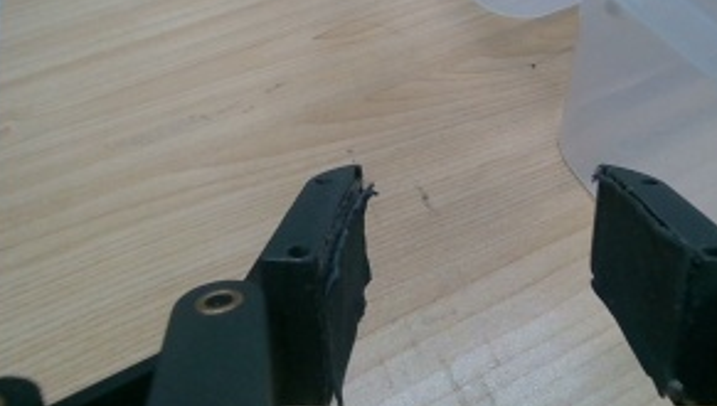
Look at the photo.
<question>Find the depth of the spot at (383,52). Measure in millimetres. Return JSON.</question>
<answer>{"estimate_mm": 269}</answer>
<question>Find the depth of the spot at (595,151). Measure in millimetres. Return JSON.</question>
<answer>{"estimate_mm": 191}</answer>
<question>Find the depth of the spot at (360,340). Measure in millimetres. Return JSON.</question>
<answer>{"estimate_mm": 190}</answer>
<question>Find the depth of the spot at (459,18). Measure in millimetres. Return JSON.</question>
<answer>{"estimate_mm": 276}</answer>
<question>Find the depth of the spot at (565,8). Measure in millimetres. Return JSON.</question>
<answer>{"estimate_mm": 267}</answer>
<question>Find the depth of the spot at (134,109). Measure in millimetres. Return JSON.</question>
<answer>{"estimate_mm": 272}</answer>
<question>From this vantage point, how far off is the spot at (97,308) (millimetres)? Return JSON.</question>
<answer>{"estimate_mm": 214}</answer>
